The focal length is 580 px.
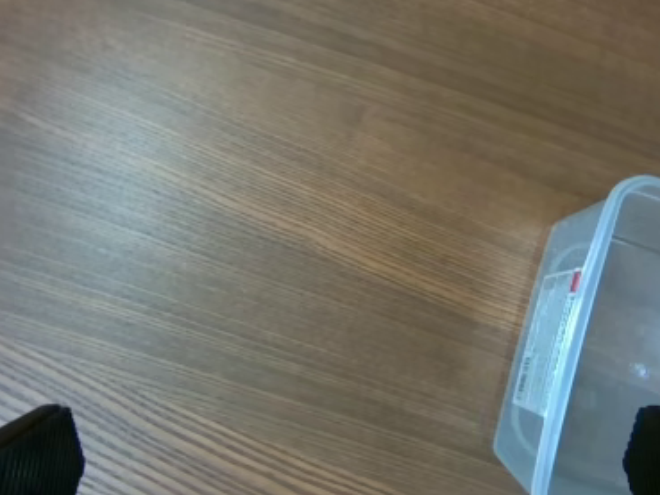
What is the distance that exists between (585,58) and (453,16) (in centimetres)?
9.9

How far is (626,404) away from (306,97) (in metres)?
0.293

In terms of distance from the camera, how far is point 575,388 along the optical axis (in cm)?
37.4

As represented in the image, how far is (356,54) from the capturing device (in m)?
0.388

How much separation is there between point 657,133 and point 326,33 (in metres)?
0.242

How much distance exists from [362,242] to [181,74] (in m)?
0.161

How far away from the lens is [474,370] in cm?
37.2

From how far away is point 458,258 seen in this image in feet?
1.242

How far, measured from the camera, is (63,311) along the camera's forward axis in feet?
1.193

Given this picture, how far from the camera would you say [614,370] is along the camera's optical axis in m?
0.376

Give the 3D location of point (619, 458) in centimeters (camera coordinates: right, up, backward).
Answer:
(18.9, -13.7, -37.1)

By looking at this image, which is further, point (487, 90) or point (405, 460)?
point (487, 90)

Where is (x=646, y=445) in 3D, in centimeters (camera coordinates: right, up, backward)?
(5.0, -3.1, -8.9)

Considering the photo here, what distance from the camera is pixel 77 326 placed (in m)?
0.363

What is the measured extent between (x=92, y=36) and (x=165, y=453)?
26.8cm

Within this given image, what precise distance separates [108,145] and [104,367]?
13.8cm

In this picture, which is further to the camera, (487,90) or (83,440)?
(487,90)

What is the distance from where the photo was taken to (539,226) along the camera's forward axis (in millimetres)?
383

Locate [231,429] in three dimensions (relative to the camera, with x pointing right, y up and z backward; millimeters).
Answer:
(-59, -111, -362)

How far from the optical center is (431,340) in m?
0.373

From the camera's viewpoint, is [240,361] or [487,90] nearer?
[240,361]
